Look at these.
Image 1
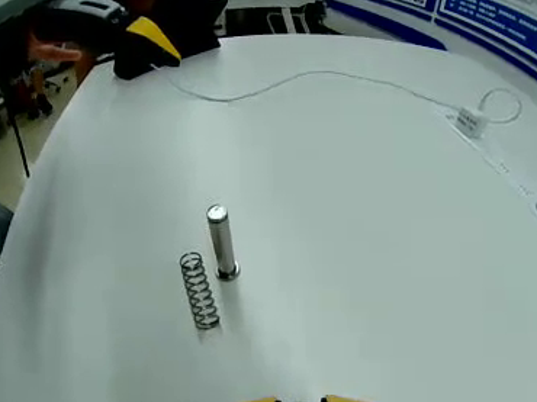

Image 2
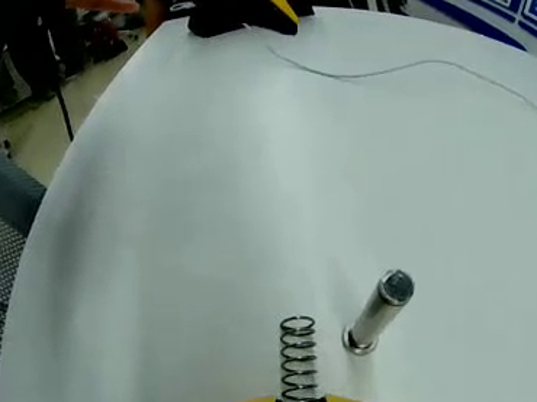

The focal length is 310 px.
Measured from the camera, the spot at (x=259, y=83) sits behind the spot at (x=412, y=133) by 62 millimeters.
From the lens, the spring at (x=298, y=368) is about 119 millimeters away.
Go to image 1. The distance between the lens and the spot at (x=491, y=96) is 544 millimeters.
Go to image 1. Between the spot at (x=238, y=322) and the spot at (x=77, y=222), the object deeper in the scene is the spot at (x=77, y=222).
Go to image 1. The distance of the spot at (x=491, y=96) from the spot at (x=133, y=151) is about 719 millimeters.
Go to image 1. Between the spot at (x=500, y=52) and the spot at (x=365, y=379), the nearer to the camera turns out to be the spot at (x=365, y=379).
